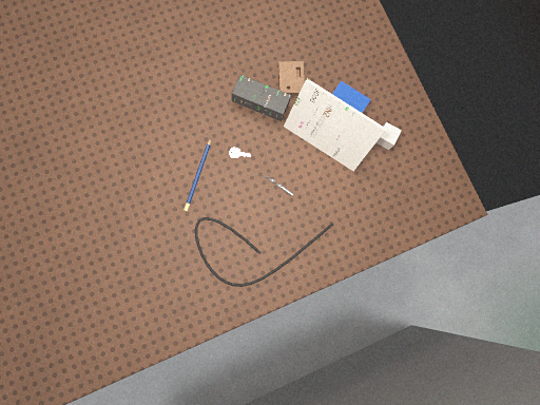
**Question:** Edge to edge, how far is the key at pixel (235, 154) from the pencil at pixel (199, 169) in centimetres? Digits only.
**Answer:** 3.8

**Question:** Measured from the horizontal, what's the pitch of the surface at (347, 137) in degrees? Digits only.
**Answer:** 67

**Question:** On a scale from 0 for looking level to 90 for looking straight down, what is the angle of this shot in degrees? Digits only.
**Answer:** 79

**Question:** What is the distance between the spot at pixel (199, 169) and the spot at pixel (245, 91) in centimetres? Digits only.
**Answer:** 17.1

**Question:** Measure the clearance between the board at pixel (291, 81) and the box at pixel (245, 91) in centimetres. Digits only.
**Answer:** 0.7

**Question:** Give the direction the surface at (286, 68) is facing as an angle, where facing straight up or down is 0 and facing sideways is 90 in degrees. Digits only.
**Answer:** 0

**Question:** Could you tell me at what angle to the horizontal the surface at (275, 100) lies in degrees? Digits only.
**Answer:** 0

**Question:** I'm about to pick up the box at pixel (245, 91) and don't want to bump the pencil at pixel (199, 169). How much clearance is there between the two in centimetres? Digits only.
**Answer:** 8.6

